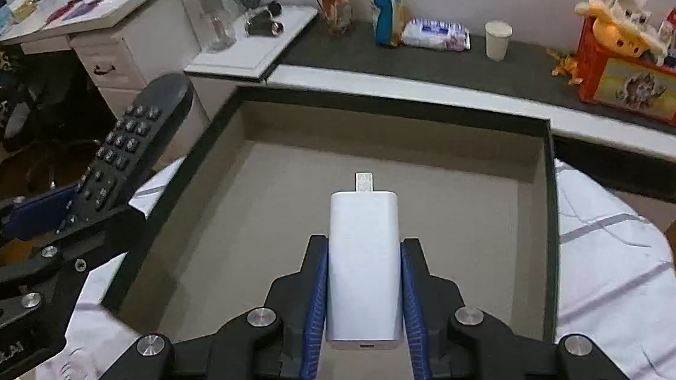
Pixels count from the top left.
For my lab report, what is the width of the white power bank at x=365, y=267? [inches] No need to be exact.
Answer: 1 inch.
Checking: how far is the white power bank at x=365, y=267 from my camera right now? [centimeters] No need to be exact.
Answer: 11 centimeters.
